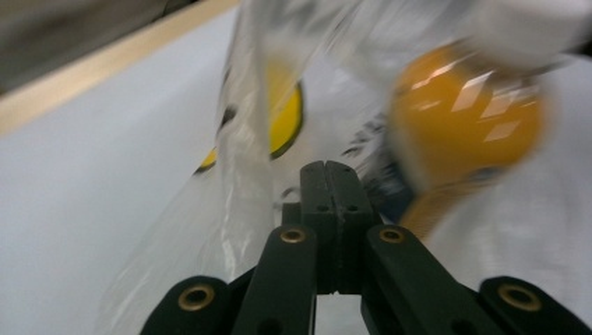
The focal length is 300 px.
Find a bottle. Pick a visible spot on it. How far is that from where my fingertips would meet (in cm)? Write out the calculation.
Where the fingertips would meet: pixel (321, 187), depth ~ 11.4 cm
Bottle: pixel (467, 122), depth ~ 10.5 cm
Forward = object depth - fingertip depth = 10.5 - 11.4 = -0.9 cm
Right of the fingertips ~ 5.0 cm
Down from the fingertips ~ -2.3 cm
Distance = sqrt(forward**2 + right**2 + down**2) = sqrt((-0.9)**2 + 5.0**2 + (-2.3)**2) = 5.6 cm
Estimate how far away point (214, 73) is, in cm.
31.1
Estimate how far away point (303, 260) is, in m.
0.06
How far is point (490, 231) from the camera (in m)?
0.24
